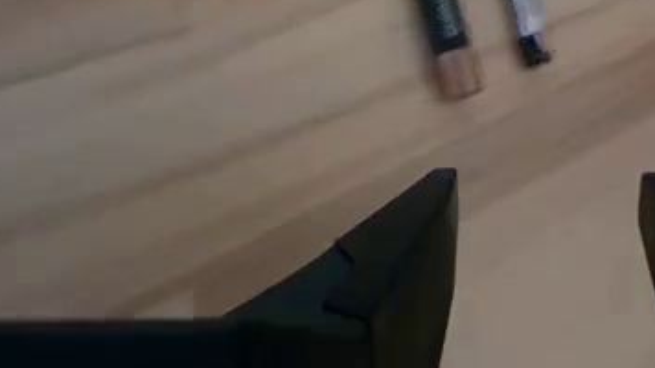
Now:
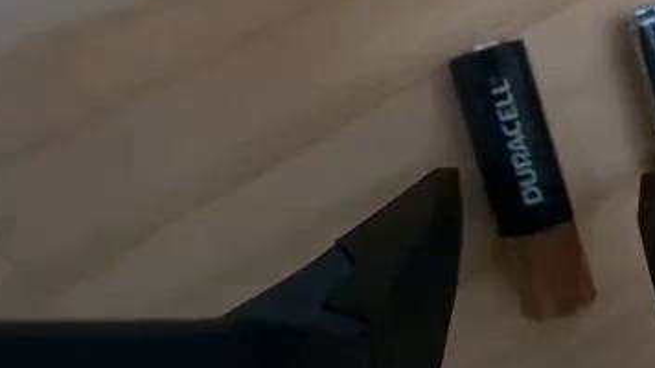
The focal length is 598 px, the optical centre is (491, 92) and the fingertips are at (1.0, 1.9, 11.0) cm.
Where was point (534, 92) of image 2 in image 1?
out of view
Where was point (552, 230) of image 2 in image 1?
[460, 50]
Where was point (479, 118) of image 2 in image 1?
out of view
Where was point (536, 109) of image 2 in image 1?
out of view
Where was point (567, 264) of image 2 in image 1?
[469, 70]
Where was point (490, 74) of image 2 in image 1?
out of view
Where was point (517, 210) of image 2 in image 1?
[441, 40]
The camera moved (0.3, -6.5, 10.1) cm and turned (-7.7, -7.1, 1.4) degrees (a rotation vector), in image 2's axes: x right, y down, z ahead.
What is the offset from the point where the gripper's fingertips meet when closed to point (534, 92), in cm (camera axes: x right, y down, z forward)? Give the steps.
Match in image 1: out of view, so can't triangulate
Estimated depth ≈ 10.1 cm
Right of the camera = (x - centre x) * depth / focal length = (534 - 491) * 10.1 / 598 = 0.7 cm
Down from the camera = (y - centre y) * depth / focal length = (92 - 92) * 10.1 / 598 = 0.0 cm
Offset = (right, down, depth) - fingertips = (0.7, 0.0, 10.1) - (1.0, 1.9, 11.0) = (-0.3, -1.9, -0.9) cm
Between the fingers? no
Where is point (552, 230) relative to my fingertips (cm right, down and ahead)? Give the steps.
Match in image 1: (460, 50)
Lens distortion: small
Corrected for the turn = (460, 50) rotated by (7.7, 7.1, -1.4) degrees = (532, -32)
Disparity in y = -32 - 230 = -262 px
Pixels from centre = -32 - 92 = -124 px
Depth = (focal length * move down - pixels from centre * move ahead) / disparity = (598 * (-6.5) - (-124) * 10.1) / (-262) = (-3887 - (-1252.4)) / (-262) = -2634.6 / (-262) = 10.1 cm
Right of the camera = (x - centre x) * depth / focal length = (552 - 491) * 10.1 / 598 = 1.0 cm
Down from the camera = (y - centre y) * depth / focal length = (230 - 92) * 10.1 / 598 = 2.3 cm
Offset = (right, down, depth) - fingertips = (1.0, 2.3, 10.1) - (1.0, 1.9, 11.0) = (0.0, 0.4, -0.9) cm
Between the fingers? yes
